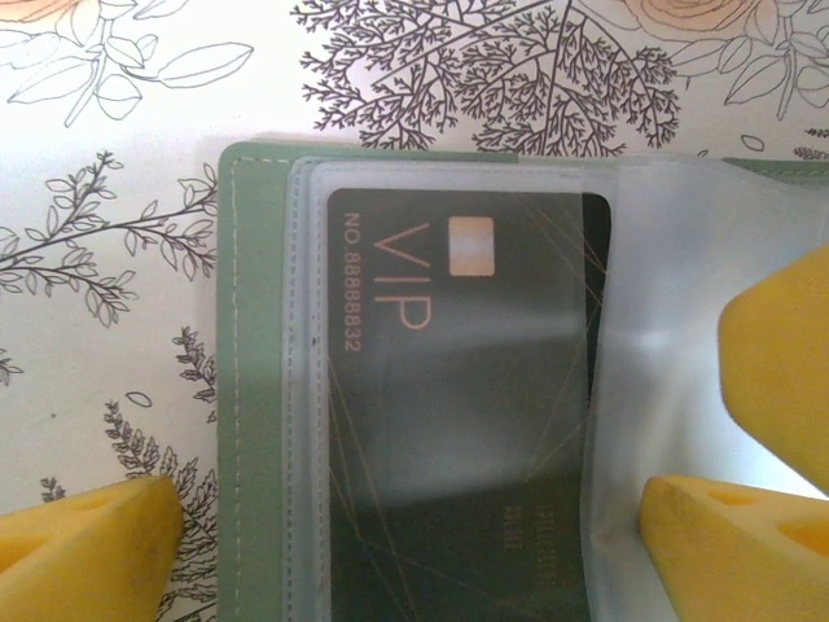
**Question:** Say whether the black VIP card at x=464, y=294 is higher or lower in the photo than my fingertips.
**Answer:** higher

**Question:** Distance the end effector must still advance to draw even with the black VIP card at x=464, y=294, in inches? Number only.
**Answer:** 0.7

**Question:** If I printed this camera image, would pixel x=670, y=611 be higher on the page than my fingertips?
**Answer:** no

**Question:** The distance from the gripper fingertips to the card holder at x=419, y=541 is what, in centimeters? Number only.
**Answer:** 0.8

